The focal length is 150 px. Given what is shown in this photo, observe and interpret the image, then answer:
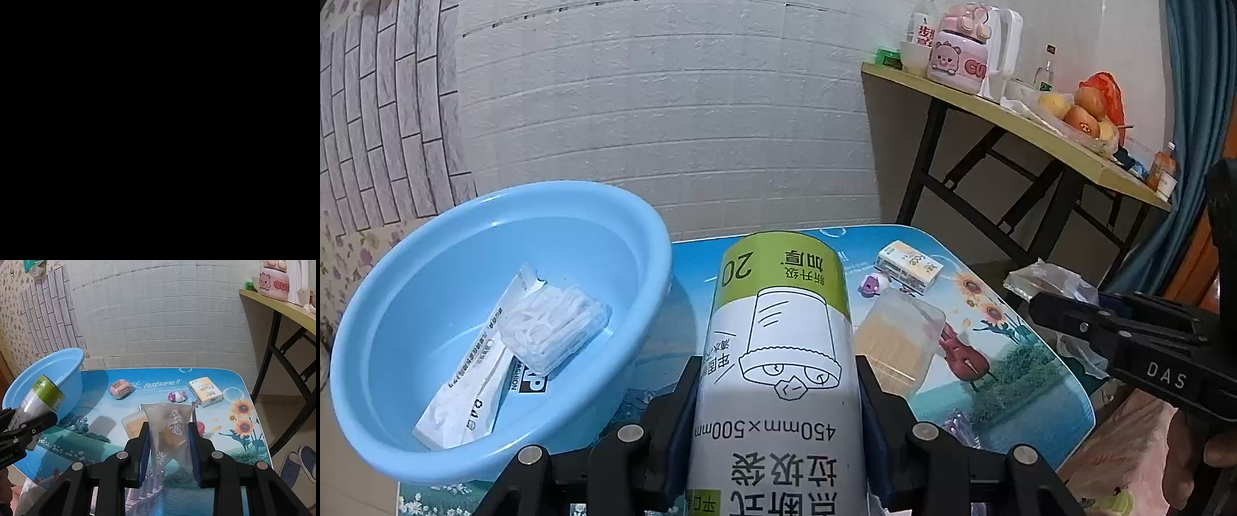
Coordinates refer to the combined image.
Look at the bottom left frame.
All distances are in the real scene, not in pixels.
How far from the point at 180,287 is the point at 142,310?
224mm

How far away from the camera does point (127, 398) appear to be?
0.328 m

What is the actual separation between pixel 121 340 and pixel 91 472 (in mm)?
847

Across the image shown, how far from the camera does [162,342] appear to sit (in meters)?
0.797

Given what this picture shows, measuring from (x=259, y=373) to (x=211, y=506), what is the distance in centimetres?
75.6

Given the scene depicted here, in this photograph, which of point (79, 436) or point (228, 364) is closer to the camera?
point (79, 436)

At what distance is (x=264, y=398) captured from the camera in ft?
2.924

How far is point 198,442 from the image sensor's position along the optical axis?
0.087 m

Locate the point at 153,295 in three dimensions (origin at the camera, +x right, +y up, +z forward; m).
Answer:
(-0.027, 0.446, 0.632)

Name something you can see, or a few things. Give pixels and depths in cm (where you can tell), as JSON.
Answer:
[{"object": "yellow tissue pack", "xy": [205, 391], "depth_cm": 28.4}, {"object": "low table", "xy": [242, 439], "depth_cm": 21.2}, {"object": "pink case", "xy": [119, 389], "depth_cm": 31.3}, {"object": "clear patterned plastic pouch", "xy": [170, 435]}, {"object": "small purple toy", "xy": [176, 397], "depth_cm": 29.2}]

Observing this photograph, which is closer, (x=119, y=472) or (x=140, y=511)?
(x=119, y=472)

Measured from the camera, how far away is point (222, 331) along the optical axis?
68.0cm

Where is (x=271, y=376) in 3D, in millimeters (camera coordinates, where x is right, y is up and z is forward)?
(729, 74, 777)

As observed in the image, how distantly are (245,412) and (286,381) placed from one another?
0.886 m

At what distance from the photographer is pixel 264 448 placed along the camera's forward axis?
0.189 m

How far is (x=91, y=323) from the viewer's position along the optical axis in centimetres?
78.5

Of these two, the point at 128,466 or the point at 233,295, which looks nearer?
the point at 128,466

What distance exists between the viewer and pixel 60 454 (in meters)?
0.221
